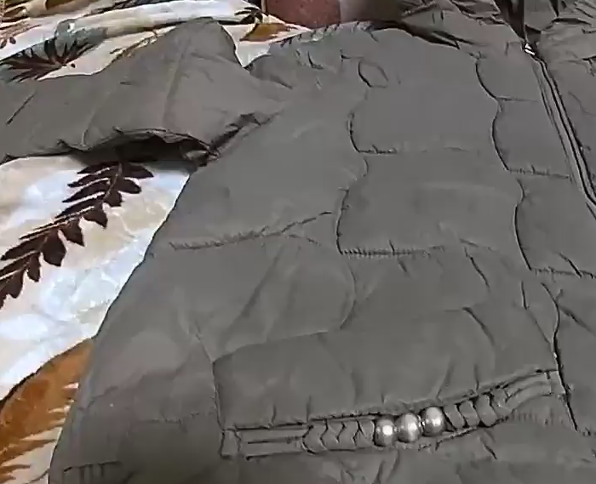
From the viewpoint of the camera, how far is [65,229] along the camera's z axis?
0.334 meters

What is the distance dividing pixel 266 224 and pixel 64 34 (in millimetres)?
478

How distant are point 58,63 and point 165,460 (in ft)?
1.804

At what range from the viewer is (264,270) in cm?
25.1

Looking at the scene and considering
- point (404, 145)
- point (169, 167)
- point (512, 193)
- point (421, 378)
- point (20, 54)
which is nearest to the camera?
point (421, 378)

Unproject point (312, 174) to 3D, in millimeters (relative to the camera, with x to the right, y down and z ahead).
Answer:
(8, -40, 306)

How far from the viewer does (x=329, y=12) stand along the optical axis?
0.612 metres

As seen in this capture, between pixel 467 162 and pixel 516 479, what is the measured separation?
0.209 meters

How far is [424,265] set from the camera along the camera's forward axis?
0.247 meters

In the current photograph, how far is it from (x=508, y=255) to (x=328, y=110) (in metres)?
0.175

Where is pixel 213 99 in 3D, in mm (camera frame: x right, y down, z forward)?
(-58, -99, 346)

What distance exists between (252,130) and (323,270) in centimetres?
14.0

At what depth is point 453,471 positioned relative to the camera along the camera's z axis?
171mm

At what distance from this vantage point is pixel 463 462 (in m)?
0.173

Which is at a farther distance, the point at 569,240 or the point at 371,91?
the point at 371,91

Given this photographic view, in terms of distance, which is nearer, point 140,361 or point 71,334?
point 140,361

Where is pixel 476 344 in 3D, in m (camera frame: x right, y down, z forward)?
(0.074, 0.041, 0.206)

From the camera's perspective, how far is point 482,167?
314 mm

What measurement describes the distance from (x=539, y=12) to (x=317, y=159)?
37.9 cm

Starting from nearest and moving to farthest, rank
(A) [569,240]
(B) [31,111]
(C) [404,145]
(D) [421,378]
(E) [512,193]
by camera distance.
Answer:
(D) [421,378], (A) [569,240], (E) [512,193], (C) [404,145], (B) [31,111]

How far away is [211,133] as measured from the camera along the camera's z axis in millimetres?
339

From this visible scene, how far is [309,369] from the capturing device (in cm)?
20.8

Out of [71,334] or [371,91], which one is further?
[371,91]
